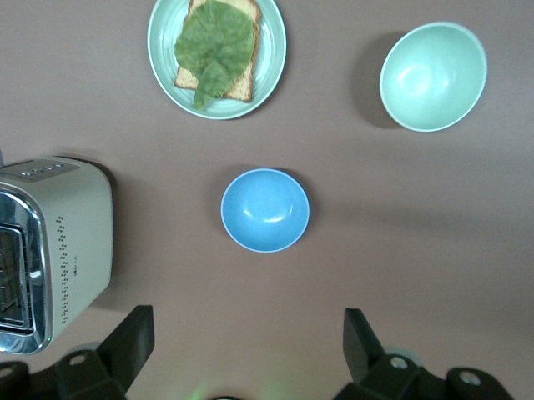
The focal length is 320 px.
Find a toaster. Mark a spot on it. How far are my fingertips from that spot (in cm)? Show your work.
Where the fingertips would meet: pixel (249, 325), depth: about 16.4 cm
Toaster: pixel (56, 208), depth: about 41.2 cm
Forward = object depth - fingertip depth = 41.2 - 16.4 = 24.8 cm
Right of the fingertips: about -26.4 cm
Down from the fingertips: about -5.6 cm
Straight-line distance = sqrt(forward^2 + right^2 + down^2) = sqrt(24.8^2 + (-26.4)^2 + (-5.6)^2) = 36.7 cm
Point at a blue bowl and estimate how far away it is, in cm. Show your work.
Position in the image: (264, 204)
Opposite edges: (221, 210), (309, 210)
Size in the image = 309 - 221 = 88 px
Real size: about 13.7 cm
Depth = focal length * real size / size in the image = 320 * 13.7 / 88 = 49.8 cm
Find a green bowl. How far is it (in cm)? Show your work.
Position in the image: (435, 70)
Opposite edges: (398, 42), (468, 111)
Size in the image = sqrt((468 - 398)^2 + (111 - 42)^2) = 98 px
Real size: about 13.2 cm
Depth = focal length * real size / size in the image = 320 * 13.2 / 98 = 43.1 cm
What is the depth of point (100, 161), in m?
0.543
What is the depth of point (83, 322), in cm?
64.5
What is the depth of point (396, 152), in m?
0.503
